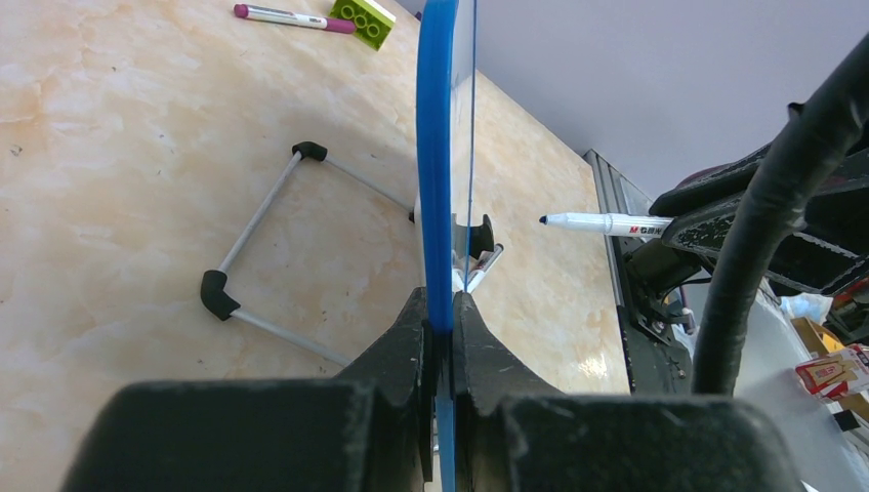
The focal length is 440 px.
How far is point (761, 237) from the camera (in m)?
0.082
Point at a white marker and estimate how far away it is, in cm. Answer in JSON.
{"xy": [614, 224], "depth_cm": 19.9}
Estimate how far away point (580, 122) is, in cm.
76.4
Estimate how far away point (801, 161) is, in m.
0.074
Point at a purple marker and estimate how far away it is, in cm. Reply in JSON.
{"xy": [288, 19], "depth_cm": 40.9}
